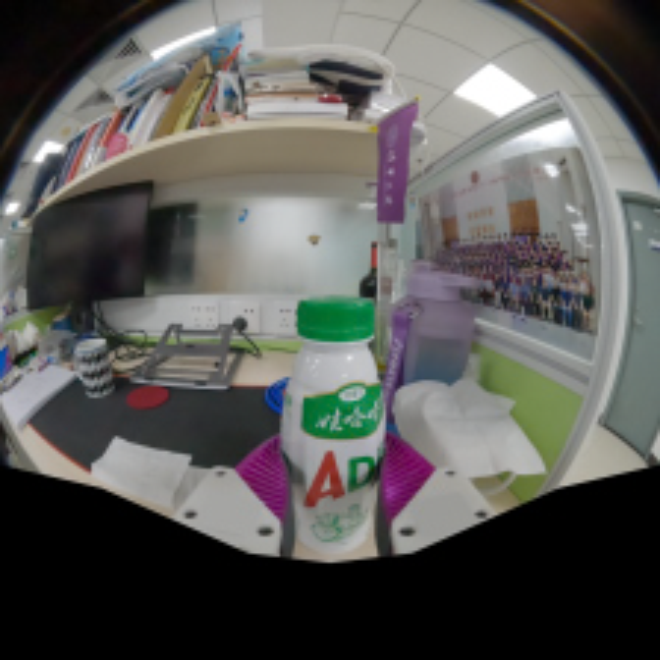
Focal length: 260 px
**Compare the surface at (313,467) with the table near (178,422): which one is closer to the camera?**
the surface at (313,467)

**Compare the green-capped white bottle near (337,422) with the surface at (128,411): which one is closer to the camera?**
the green-capped white bottle near (337,422)

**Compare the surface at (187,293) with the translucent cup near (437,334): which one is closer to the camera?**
the translucent cup near (437,334)

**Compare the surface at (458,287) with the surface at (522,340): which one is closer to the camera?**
the surface at (522,340)

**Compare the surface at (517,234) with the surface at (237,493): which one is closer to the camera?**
the surface at (237,493)

